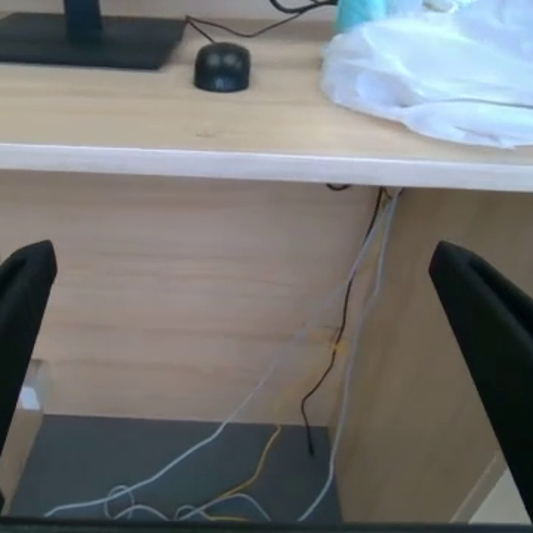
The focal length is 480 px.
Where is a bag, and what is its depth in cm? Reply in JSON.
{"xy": [505, 73], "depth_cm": 32.4}
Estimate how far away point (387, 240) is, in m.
0.840
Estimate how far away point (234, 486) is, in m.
1.120
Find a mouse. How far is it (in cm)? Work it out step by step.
Position in the image: (222, 59)
Edges: (196, 68), (249, 68)
Span in the image = 249 − 196 = 53 px
Physical span ≈ 4.8 cm
Depth = focal length × physical span ÷ span in the image = 480 × 4.8 ÷ 53 = 43.5 cm
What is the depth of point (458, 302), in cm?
11.9
